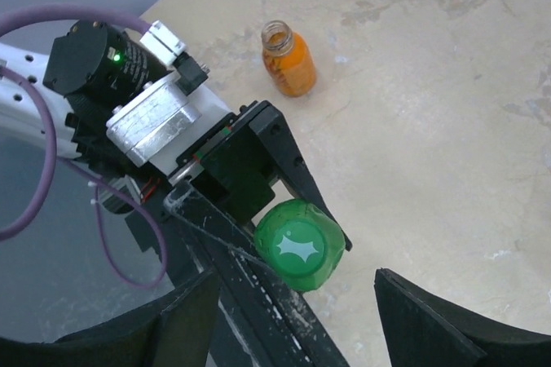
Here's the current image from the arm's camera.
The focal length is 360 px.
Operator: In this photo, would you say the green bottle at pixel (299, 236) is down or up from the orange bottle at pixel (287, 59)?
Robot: down
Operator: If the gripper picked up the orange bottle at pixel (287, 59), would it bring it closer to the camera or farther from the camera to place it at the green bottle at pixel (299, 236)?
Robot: closer
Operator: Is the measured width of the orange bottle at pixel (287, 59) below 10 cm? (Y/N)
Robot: Y.
